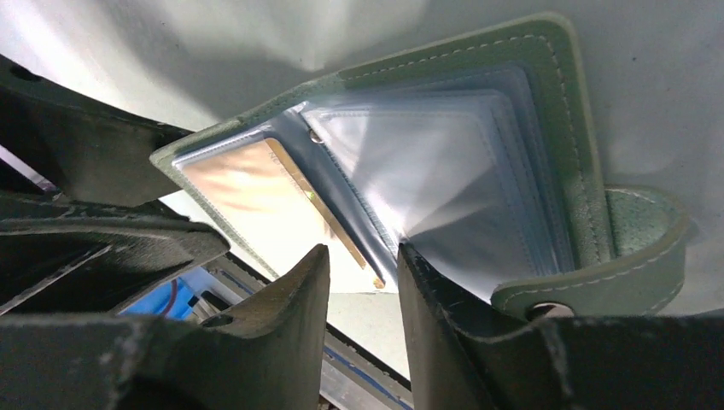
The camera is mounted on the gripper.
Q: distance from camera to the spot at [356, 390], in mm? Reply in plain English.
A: 460mm.
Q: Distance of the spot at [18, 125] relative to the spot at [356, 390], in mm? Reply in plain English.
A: It's about 433mm.
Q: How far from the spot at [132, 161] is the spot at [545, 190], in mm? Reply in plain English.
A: 155mm or so.
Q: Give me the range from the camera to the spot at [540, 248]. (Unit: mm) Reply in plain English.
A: The spot at [540, 248] sits about 100mm away.
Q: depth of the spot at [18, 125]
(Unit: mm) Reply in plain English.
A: Looks like 135mm.
